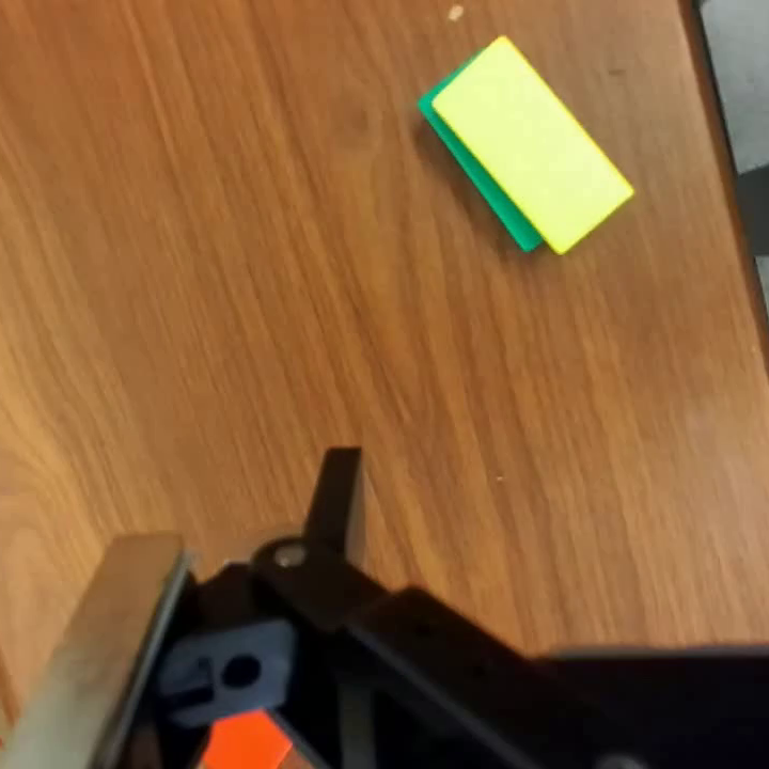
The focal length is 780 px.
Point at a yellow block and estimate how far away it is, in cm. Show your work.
Pixel: (533, 143)
Edge pixels: (466, 67), (597, 223)
Apparent size = sqrt((597 - 466)^2 + (223 - 67)^2) = 204 px
Actual size ≈ 6.0 cm
Depth = focal length * actual size / apparent size = 780 * 6.0 / 204 = 22.9 cm
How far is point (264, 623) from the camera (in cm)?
10.7
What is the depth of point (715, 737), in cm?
8.3
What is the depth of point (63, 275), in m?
0.30
